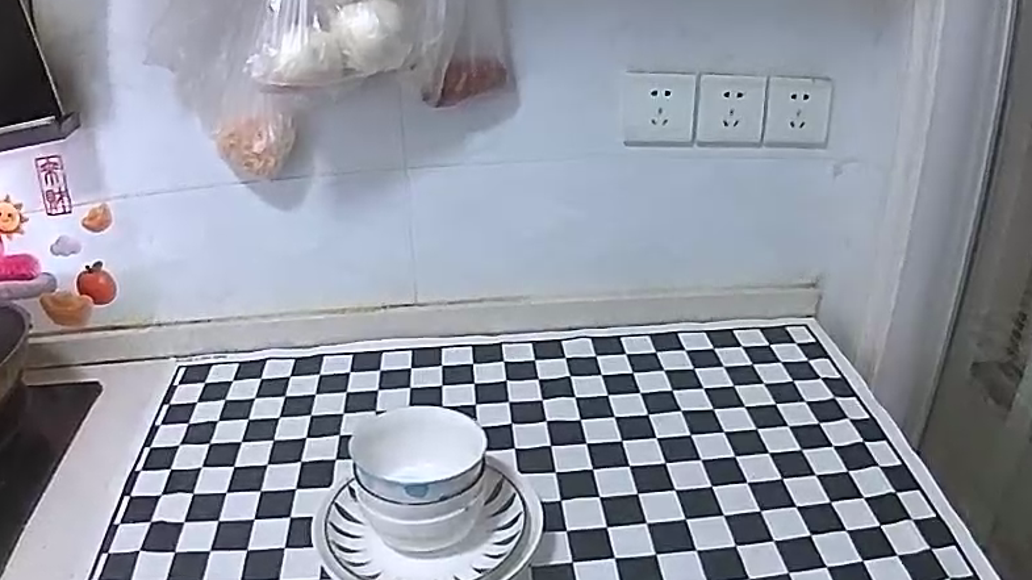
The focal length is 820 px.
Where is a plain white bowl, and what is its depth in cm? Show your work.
Pixel: (408, 451)
Opposite edges: (350, 455), (484, 455)
Span in the image = 484 - 350 = 134 px
Actual span ≈ 10.3 cm
Depth = focal length * actual span / span in the image = 820 * 10.3 / 134 = 63.0 cm
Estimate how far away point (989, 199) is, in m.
0.786
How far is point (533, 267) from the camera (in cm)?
96.2
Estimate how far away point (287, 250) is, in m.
0.913
